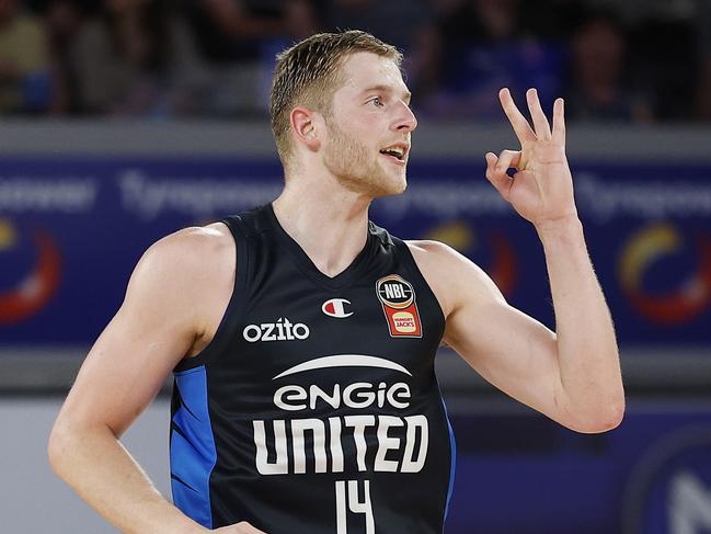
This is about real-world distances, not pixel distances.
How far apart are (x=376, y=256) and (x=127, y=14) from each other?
778 cm

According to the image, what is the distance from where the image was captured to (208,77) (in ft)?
49.0

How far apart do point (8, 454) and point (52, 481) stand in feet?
0.79

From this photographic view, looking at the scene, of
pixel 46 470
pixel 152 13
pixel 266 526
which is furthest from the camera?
pixel 152 13

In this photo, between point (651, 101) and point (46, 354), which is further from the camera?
point (651, 101)

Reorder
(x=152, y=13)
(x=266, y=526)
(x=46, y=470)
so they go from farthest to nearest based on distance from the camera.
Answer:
(x=152, y=13)
(x=46, y=470)
(x=266, y=526)

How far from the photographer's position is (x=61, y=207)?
13.4m

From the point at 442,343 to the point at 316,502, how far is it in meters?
0.86

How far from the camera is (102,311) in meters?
13.5

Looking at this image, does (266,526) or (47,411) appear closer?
(266,526)

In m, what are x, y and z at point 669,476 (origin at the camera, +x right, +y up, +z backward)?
(1.55, -1.03, -13.13)

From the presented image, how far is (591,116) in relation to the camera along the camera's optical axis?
1516 cm

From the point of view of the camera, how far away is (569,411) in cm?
696

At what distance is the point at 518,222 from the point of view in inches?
552

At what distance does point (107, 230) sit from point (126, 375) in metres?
7.05

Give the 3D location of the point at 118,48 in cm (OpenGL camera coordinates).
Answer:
(-131, 121, -1482)

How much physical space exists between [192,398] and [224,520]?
0.33 meters

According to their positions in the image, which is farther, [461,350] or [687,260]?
[687,260]

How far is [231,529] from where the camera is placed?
19.9 feet

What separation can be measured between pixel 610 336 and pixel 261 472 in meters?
0.95

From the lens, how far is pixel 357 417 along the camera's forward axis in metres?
6.76

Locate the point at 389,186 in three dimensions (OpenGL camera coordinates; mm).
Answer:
(89, 210, -7023)

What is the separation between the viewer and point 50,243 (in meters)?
13.5
